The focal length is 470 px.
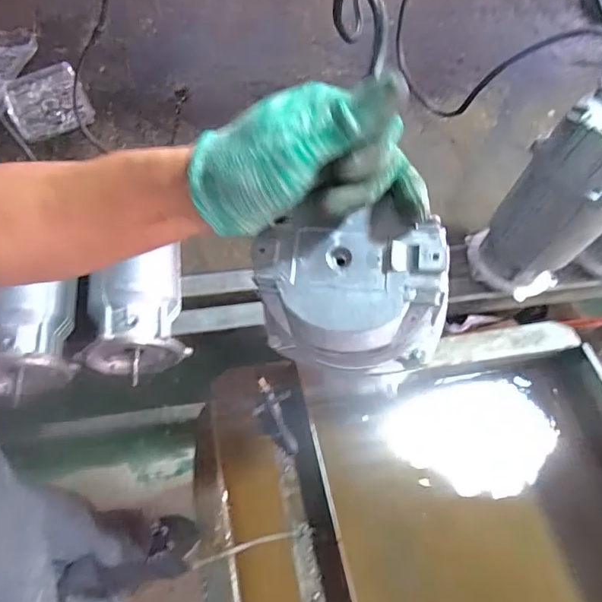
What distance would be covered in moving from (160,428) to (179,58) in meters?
1.03

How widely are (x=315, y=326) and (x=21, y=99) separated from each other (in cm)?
88.4

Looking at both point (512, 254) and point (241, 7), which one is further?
point (241, 7)

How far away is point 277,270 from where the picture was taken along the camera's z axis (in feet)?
0.99

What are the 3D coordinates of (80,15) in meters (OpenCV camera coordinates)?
(-0.556, -0.719, 1.043)

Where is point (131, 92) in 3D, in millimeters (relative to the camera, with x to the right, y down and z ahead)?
(-373, -459, 942)

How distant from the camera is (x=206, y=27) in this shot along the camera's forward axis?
1.06m

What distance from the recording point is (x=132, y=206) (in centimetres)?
29.2

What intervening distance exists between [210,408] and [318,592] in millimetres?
234

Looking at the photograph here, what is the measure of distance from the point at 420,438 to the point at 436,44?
858mm

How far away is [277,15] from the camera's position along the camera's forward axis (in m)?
1.15

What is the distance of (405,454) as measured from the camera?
0.80 meters

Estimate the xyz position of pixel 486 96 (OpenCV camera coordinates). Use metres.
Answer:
(0.397, -0.449, 1.025)

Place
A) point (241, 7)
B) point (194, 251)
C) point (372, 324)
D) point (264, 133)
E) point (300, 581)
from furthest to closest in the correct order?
1. point (241, 7)
2. point (194, 251)
3. point (300, 581)
4. point (372, 324)
5. point (264, 133)

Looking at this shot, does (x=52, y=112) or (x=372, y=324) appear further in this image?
(x=52, y=112)

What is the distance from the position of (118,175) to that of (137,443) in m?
1.23

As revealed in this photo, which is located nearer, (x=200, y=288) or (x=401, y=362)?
(x=401, y=362)

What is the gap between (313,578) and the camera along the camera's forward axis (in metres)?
0.57

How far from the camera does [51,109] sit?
824 mm

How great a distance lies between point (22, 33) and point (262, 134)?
1.11 meters

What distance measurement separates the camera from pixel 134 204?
29.1cm

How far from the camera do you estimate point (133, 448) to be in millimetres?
1342

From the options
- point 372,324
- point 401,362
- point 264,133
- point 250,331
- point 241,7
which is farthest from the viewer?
point 241,7
